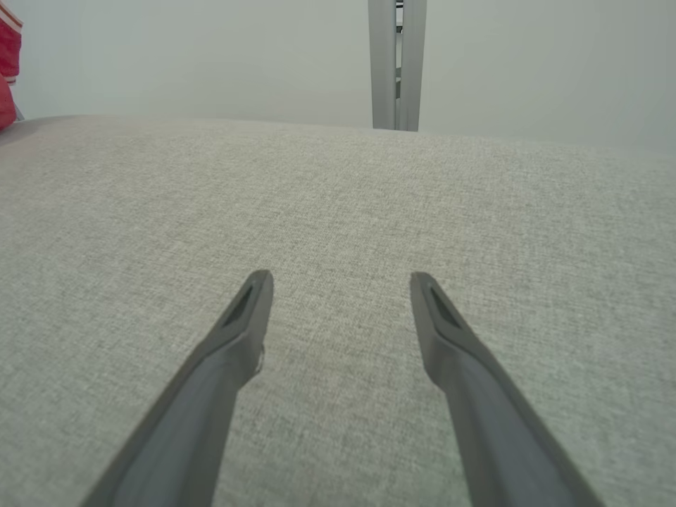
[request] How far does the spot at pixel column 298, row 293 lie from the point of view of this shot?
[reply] Roughly 13.7cm.
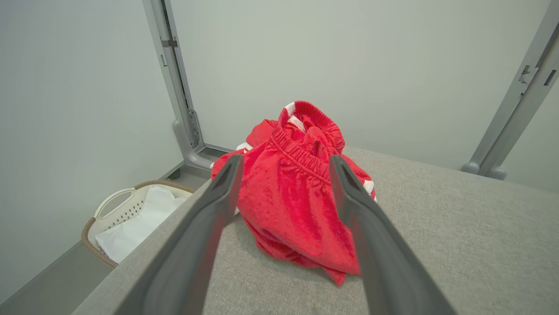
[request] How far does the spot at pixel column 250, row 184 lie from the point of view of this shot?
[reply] Roughly 19.1cm.
